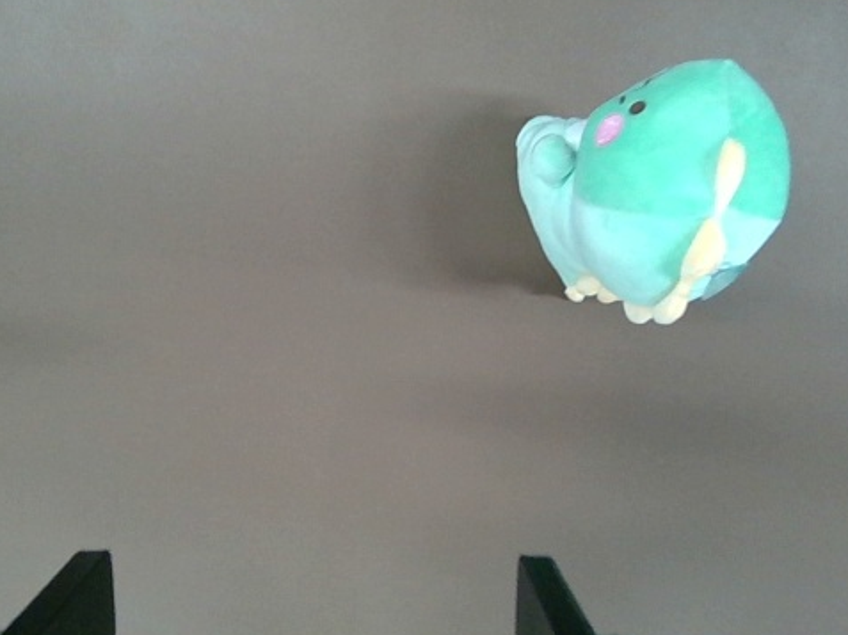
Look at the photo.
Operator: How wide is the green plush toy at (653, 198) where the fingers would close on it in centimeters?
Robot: approx. 11.1cm
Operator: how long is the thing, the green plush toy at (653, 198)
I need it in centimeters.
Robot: approx. 15.5cm
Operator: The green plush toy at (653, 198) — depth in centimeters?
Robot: approx. 32.8cm
